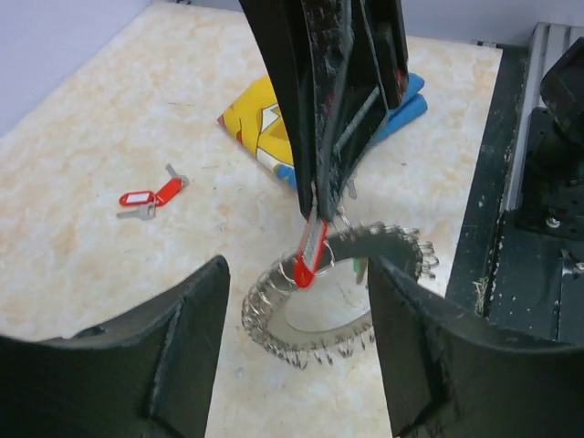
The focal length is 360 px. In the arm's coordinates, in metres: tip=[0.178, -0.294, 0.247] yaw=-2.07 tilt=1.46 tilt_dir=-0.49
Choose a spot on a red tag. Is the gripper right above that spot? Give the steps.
Red tag: at (308, 255)
Going straight down, the gripper lands at: (332, 372)
Offset right in the picture ≈ 0.001 m
Offset up in the picture ≈ 0.020 m
Picture right, in the arm's axes = (cos(yaw), sin(yaw)) = (cos(-2.07), sin(-2.07)) = (-0.479, -0.878)
Picture up, in the arm's axes = (-sin(yaw), cos(yaw)) = (0.878, -0.479)
Move = offset right × picture right + offset up × picture up = 0.001 × (-0.479, -0.878) + 0.020 × (0.878, -0.479) = (0.017, -0.010) m
Target = tip + move = (0.178, -0.294) + (0.017, -0.010) = (0.195, -0.304) m
Length of the move = √(0.017² + (-0.010)²) = 0.01972 m
Lined up (within 0.02 m)? 0.01972 < 0.02, so yes
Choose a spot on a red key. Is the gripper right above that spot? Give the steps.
Red key: at (144, 196)
Going straight down, the gripper lands at: (332, 372)
Offset right in the picture ≈ -0.236 m
Offset up in the picture ≈ 0.218 m
Picture right, in the arm's axes = (cos(yaw), sin(yaw)) = (cos(-2.07), sin(-2.07)) = (-0.479, -0.878)
Picture up, in the arm's axes = (-sin(yaw), cos(yaw)) = (0.878, -0.479)
Move = offset right × picture right + offset up × picture up = -0.236 × (-0.479, -0.878) + 0.218 × (0.878, -0.479) = (0.304, 0.103) m
Target = tip + move = (0.178, -0.294) + (0.304, 0.103) = (0.482, -0.191) m
Length of the move = √(0.304² + 0.103²) = 0.321 m
Lined up (within 0.02 m)? 0.321 ≥ 0.02, so no
